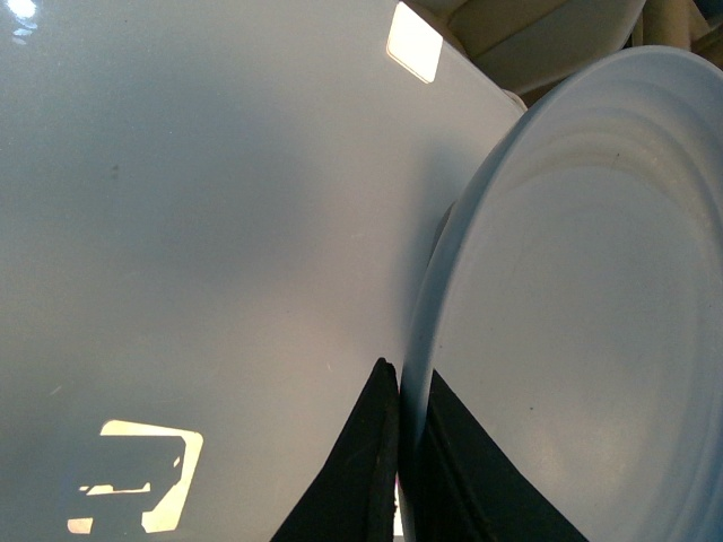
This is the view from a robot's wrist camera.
sensor-to-point at column 369, row 484 distance: 65 mm
camera range gap the point at column 294, row 45 over the pale blue-grey plate @ column 588, row 316: 320 mm
the point at column 703, row 343 camera distance: 178 mm
